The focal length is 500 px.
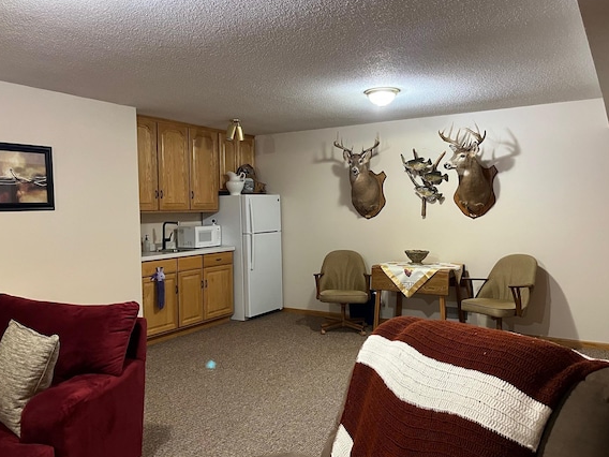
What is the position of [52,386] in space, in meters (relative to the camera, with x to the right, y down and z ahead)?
(-1.13, 0.71, 2.24)

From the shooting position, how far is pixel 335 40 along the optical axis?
2.94 m

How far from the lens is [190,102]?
14.8 ft

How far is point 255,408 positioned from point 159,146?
3.00 meters

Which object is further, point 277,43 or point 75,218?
point 75,218

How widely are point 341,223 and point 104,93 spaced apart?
3062 mm

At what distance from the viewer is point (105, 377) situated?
236cm

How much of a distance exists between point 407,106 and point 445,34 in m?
2.01

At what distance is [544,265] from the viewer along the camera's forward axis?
16.2 feet

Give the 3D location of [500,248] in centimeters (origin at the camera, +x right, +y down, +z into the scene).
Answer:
(199, 20, 516)

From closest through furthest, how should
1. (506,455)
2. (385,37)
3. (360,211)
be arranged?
(506,455)
(385,37)
(360,211)

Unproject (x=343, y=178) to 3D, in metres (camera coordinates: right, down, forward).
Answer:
(0.47, -0.60, 6.06)

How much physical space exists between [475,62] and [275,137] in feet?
11.3

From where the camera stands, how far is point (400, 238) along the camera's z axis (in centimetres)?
574

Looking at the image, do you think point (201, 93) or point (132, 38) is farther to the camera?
point (201, 93)

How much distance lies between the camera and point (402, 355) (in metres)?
1.43

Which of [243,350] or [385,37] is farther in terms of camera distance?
[243,350]

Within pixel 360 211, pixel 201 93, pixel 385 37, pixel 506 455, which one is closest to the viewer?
pixel 506 455

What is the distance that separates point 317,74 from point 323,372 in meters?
2.38

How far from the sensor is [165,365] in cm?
442

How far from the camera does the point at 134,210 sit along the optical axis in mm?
4764

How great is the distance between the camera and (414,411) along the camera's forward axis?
1.26 m

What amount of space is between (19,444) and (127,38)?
2.12 meters
